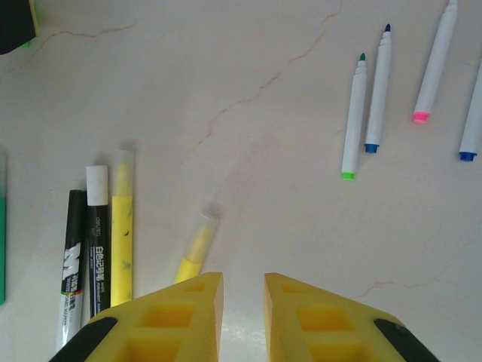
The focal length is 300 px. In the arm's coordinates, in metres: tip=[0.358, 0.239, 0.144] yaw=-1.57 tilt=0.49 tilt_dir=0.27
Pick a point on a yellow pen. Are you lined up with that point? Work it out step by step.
Yellow pen: at (195, 252)
Spot straight below the gripper: (266, 227)
Gap right in the picture: about -0.052 m
Gap up in the picture: about -0.019 m
Picture right, in the arm's axes = (cos(yaw), sin(yaw)) = (cos(-1.57), sin(-1.57)) = (0.001, -1.000)
Picture up, in the arm's axes = (-sin(yaw), cos(yaw)) = (1.000, 0.001)
Move = gap right * picture right + gap up * picture up = -0.052 * (0.001, -1.000) + (-0.019) * (1.000, 0.001) = (-0.019, 0.052) m
New position = tip + move = (0.358, 0.239) + (-0.019, 0.052) = (0.339, 0.291) m
Length of the move = sqrt((-0.019)^2 + 0.052^2) = 0.055 m
Lined up (within 0.02 m)? 0.055 >= 0.02, so no
